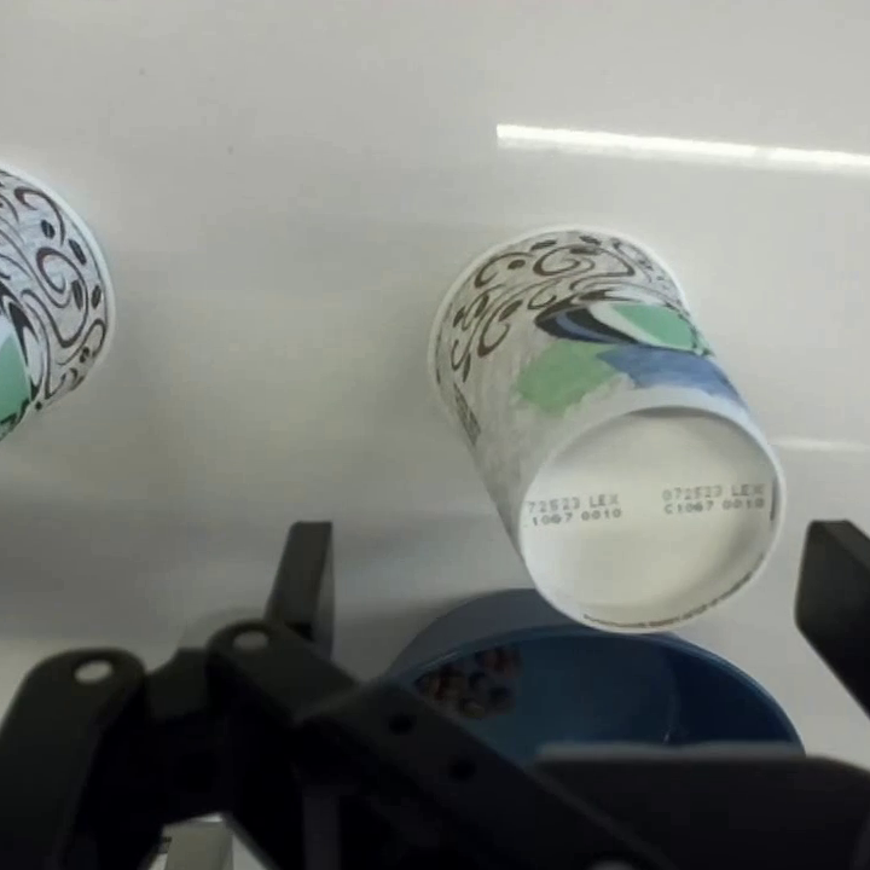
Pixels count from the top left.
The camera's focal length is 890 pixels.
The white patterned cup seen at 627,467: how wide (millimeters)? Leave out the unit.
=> 61
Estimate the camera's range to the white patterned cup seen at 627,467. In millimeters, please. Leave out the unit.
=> 197
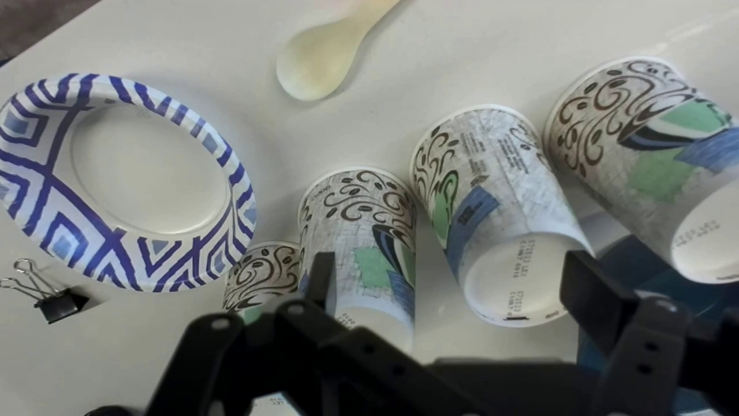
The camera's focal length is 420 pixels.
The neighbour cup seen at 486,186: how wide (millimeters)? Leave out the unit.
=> 64
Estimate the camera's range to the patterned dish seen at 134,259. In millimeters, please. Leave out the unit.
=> 299
